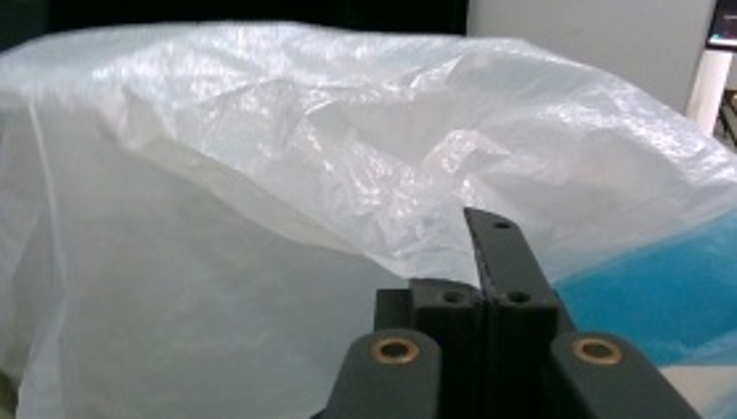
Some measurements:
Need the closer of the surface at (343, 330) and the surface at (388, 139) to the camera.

the surface at (343, 330)

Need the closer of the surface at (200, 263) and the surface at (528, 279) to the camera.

the surface at (528, 279)

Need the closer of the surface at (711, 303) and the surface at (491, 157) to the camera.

the surface at (711, 303)

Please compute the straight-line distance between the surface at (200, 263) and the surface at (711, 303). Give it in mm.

117 mm

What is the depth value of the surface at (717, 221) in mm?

128 mm

